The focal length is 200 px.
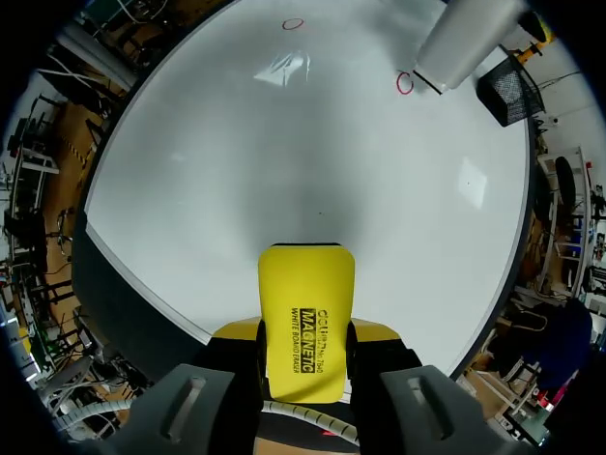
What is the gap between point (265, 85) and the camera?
0.555ft

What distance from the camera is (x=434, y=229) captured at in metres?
0.173

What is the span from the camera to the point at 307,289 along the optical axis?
0.102 m

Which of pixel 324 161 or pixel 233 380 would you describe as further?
pixel 324 161

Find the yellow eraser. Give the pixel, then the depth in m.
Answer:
(307,315), 0.102 m

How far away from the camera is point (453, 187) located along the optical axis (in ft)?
0.566

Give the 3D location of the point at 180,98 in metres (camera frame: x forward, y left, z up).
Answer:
(0.169, 0.143, 0.151)

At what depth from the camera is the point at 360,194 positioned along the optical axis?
17.2cm

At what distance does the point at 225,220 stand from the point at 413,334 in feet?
0.735

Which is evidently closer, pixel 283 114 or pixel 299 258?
pixel 299 258

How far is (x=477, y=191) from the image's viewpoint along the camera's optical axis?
0.566ft

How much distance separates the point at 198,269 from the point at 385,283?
0.176m

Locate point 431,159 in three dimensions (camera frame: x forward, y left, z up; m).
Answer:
(0.172, -0.132, 0.071)

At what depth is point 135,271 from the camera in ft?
0.565

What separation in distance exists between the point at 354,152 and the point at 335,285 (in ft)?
0.405

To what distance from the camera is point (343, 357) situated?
0.331ft

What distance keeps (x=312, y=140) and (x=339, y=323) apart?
148 mm

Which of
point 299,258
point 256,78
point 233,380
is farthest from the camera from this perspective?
point 256,78
